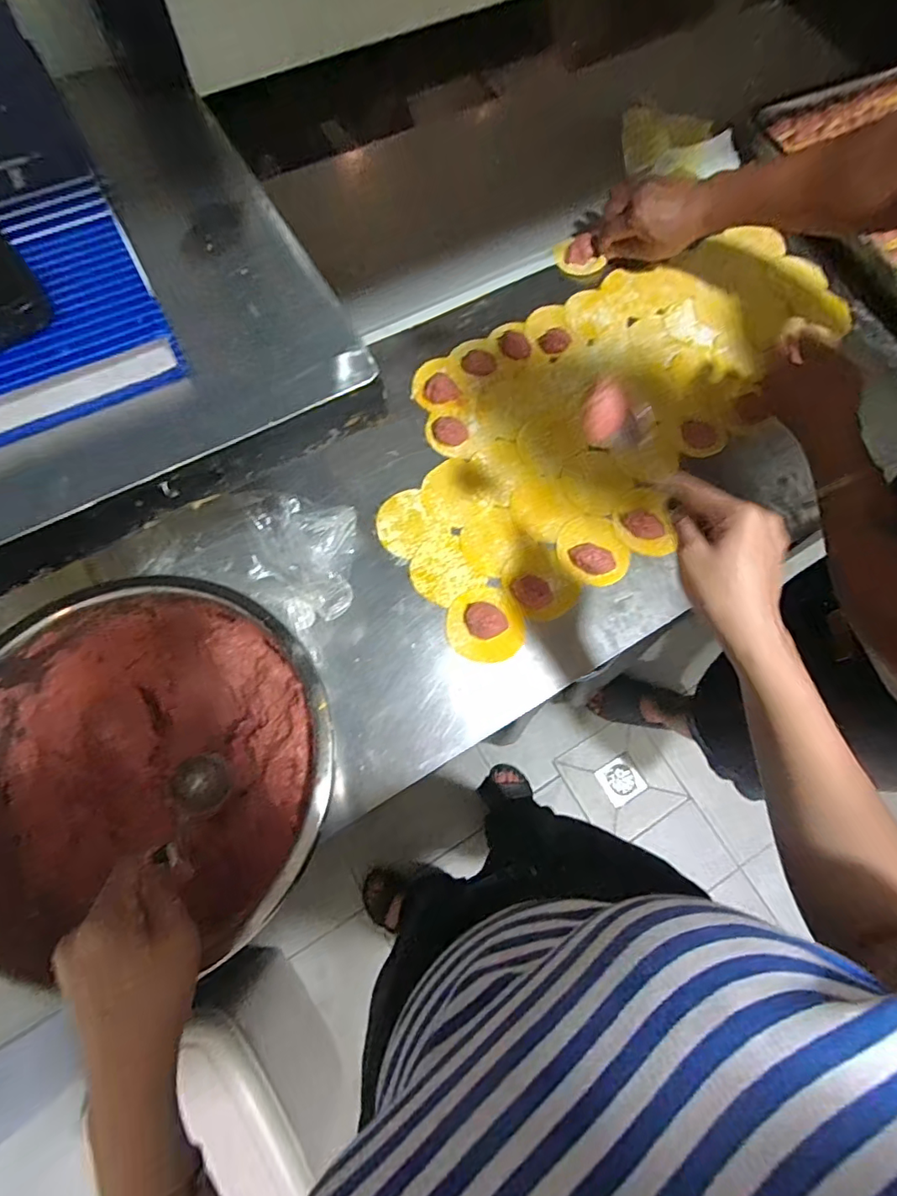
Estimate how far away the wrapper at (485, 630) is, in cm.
53.7
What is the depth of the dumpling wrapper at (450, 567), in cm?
55.9
